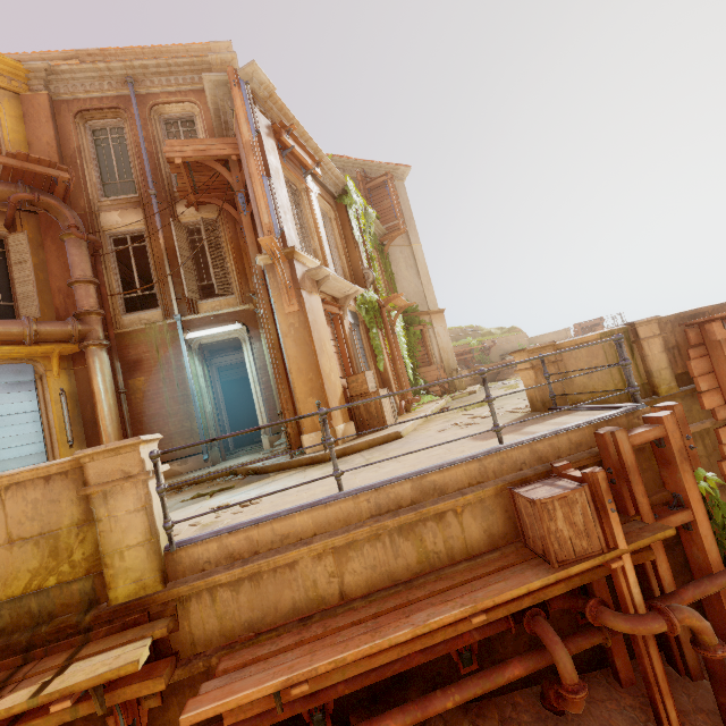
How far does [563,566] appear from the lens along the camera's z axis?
349 cm

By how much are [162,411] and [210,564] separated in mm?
8118

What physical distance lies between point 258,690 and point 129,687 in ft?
3.85

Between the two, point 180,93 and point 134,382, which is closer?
point 134,382

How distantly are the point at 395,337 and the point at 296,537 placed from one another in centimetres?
1277

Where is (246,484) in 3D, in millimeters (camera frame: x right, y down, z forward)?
(-2136, 2240, 6668)

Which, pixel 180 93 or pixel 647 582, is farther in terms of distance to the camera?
pixel 180 93

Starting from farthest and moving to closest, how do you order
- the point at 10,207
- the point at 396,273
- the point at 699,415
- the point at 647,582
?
1. the point at 396,273
2. the point at 10,207
3. the point at 699,415
4. the point at 647,582

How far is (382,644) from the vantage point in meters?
3.08

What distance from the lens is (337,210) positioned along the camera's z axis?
13.8 metres

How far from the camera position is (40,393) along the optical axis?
9.75 meters

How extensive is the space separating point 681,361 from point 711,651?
5.64 metres

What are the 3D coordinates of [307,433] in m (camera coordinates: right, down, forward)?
(-1.20, 1.55, 7.93)

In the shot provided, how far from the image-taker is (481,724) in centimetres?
362

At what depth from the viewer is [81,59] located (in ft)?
47.4

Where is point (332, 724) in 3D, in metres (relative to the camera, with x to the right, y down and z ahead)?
(-0.30, 3.57, 3.59)

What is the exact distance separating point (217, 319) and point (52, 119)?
7.89 m

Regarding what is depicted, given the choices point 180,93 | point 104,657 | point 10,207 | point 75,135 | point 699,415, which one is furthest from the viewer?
point 180,93

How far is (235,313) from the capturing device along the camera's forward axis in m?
11.3

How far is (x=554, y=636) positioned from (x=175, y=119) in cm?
1627

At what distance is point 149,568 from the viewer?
3.52 meters

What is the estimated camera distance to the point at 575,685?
329 centimetres

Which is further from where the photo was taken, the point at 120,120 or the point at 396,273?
the point at 396,273
